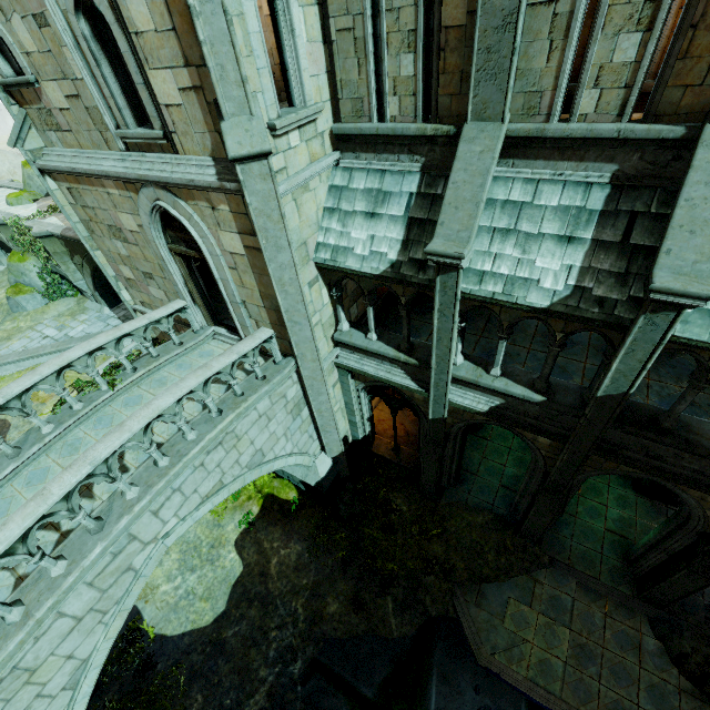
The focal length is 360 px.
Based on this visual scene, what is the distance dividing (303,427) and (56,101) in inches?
374

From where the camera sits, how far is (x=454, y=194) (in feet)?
20.1

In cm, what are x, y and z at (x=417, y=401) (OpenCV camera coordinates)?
(178, 130, 1005)

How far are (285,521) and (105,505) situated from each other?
7164 millimetres

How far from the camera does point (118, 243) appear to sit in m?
9.96

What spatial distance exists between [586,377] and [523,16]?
7.53 meters

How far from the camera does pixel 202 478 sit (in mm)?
7488

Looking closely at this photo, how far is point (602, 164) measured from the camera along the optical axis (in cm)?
565

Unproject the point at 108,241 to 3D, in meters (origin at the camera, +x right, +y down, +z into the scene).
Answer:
(-7.08, -3.26, 10.19)

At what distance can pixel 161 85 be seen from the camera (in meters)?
5.93

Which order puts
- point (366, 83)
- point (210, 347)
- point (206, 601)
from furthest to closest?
1. point (206, 601)
2. point (210, 347)
3. point (366, 83)

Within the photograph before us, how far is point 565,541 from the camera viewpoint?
10992 millimetres

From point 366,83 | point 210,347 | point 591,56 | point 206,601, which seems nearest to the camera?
point 591,56

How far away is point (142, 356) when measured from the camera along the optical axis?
9398 mm

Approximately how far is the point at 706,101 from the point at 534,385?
5.11 meters

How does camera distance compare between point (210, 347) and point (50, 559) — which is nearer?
point (50, 559)

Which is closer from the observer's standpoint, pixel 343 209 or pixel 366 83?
pixel 366 83

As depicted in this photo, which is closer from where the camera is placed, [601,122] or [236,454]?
[601,122]

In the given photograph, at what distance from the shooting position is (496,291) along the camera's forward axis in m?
6.44

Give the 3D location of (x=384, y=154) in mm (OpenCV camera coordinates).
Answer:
(605, -4118, 7301)

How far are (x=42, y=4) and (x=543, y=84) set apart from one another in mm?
8467

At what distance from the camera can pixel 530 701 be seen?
899 centimetres

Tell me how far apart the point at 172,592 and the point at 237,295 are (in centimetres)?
994
